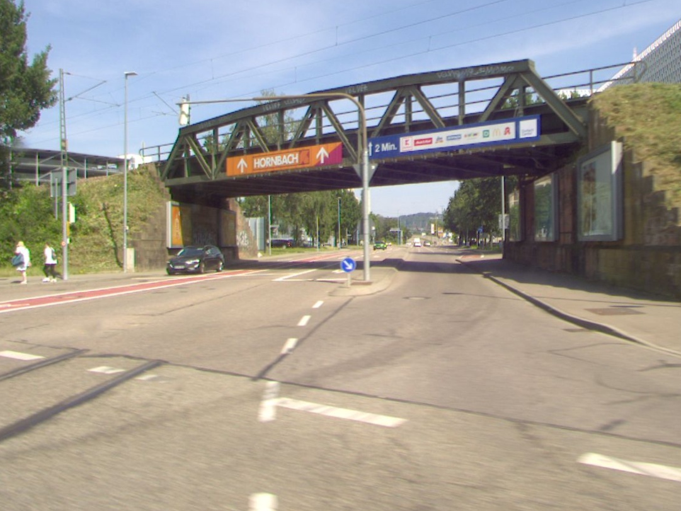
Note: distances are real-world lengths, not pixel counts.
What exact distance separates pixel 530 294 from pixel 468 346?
8243 mm

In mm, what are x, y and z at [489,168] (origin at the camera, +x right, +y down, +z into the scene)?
(8404, -4717, 34030)

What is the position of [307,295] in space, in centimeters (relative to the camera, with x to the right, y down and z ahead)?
(-90, 111, 1789)

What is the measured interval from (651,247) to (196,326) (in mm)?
11265

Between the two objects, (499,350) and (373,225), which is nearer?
(499,350)

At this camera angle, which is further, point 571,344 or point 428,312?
point 428,312

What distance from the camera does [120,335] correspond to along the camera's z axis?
35.2 ft

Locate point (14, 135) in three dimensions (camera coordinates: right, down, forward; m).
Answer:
(-22.36, -8.01, 45.04)

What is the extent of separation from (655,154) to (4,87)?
3921cm

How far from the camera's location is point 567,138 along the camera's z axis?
23.3 meters

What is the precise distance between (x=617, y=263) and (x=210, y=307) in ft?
38.2

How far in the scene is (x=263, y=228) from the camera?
67476 millimetres

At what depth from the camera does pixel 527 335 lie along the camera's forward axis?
10.0 meters

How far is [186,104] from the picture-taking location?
22.4 meters

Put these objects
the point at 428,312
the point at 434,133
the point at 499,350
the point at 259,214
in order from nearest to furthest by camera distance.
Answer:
1. the point at 499,350
2. the point at 428,312
3. the point at 434,133
4. the point at 259,214

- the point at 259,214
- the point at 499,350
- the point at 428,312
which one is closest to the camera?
the point at 499,350

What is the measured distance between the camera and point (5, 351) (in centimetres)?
931

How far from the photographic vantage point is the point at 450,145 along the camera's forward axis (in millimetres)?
26462

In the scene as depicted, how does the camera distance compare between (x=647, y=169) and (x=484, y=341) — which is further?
(x=647, y=169)

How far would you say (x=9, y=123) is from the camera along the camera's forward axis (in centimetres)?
3809

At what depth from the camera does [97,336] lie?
10.6m

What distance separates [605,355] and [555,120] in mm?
18452

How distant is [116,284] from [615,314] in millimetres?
19025
